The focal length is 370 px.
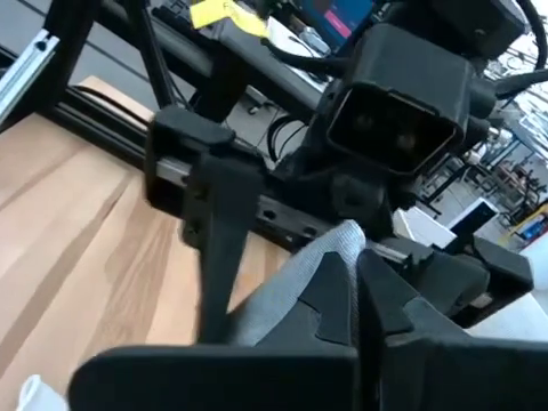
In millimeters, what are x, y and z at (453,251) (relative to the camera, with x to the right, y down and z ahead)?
(87, 22, 173)

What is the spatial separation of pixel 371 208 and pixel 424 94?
5.6 cm

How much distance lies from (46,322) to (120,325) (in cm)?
6.2

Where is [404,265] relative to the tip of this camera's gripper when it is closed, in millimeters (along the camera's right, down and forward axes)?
(44, 10, 65)

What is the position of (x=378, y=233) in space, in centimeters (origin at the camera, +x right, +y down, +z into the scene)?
(5.1, 1.4, 17.7)

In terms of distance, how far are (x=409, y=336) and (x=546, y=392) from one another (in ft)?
0.088

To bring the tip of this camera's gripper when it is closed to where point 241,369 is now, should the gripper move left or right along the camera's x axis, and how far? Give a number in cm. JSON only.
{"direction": "left", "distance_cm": 2.2}

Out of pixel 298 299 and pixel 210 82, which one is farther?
pixel 210 82

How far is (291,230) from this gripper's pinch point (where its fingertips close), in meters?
0.072

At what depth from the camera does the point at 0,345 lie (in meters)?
0.297

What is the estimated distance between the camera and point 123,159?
0.540 meters

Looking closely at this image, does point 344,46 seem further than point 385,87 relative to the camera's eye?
Yes

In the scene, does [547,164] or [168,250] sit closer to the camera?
[168,250]

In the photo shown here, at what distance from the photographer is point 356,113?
15.1 centimetres

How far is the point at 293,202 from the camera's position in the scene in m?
0.176

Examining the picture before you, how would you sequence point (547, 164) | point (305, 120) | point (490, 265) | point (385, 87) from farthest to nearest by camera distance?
point (547, 164) → point (305, 120) → point (490, 265) → point (385, 87)

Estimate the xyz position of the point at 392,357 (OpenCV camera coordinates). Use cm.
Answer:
(1.9, 2.4, 5.8)

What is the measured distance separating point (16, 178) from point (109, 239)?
4.42 inches

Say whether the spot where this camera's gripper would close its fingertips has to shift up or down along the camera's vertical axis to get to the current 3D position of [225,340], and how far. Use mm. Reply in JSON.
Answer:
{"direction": "down", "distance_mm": 26}

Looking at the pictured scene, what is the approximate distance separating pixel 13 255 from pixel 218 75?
0.596 m

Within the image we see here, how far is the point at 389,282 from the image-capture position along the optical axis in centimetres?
8.2

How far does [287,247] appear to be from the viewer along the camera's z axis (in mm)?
634

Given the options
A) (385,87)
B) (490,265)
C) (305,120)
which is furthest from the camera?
(305,120)

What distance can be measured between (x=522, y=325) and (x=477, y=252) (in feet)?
1.490

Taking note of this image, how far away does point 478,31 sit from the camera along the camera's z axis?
0.167 metres

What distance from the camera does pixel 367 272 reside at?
8.8 cm

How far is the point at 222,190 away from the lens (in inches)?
5.83
